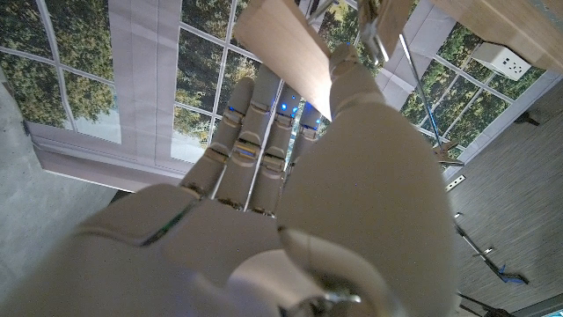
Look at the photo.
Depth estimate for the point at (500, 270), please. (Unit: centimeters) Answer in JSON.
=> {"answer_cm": 142.1}
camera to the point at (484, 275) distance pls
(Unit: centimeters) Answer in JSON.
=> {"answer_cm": 149.2}
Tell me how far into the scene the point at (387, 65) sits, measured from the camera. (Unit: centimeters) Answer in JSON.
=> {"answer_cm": 61.1}
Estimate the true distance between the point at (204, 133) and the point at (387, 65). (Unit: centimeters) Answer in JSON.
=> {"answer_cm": 62.7}
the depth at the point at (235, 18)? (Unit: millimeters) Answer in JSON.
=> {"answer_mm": 495}
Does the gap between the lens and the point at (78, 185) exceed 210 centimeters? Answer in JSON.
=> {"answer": false}
